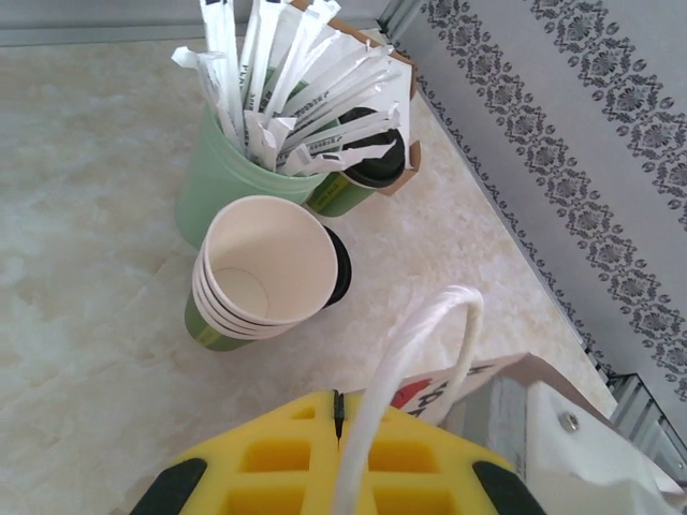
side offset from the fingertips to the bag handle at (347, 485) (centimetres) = 0.1 to the right
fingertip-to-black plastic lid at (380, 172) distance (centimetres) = 33.3
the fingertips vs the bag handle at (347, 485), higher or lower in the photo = higher
